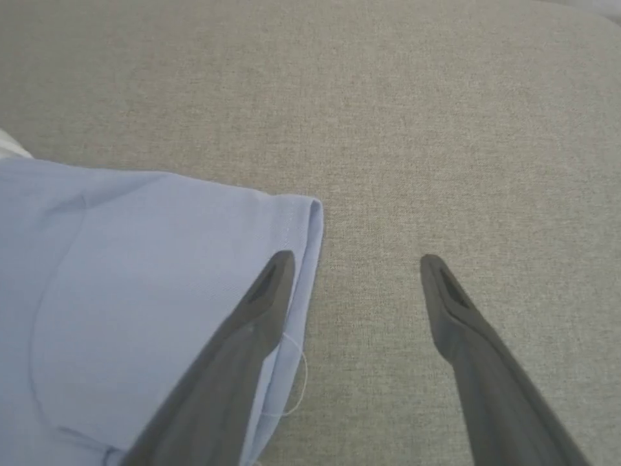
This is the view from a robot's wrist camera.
**Question:** What's the 3D distance the soft light blue garment seen at (92, 272) to the surface at (38, 439)? Use metres. Round it. Format: JSON
**Answer:** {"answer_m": 0.08}

**Question:** What is the depth value of the soft light blue garment seen at (92, 272)? Use metres. Round it. Format: JSON
**Answer:** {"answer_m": 0.18}

**Question:** The surface at (243, 228) vs the surface at (407, 24): is the first one nearer the camera? Format: JSON
**Answer:** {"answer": true}

**Question:** Depth ordering question: the surface at (38, 439) in front of the surface at (246, 389) relative to the camera? Format: JSON
**Answer:** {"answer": false}

**Question:** If I drew a straight line from the surface at (407, 24) to the surface at (134, 244), how long would it be? Use metres. Round it. Format: JSON
**Answer:** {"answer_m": 0.25}

**Question:** How far is the surface at (468, 178) from where the picture was taken? Use metres. Round it. Format: JSON
**Answer:** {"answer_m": 0.19}

**Question:** Let me know whether the surface at (134, 244) is farther from the camera than 0.1 meters. Format: JSON
**Answer:** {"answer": true}

**Question:** Looking at this photo, what's the depth of the surface at (76, 371)? Use metres. Round it. Format: JSON
**Answer:** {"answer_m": 0.16}

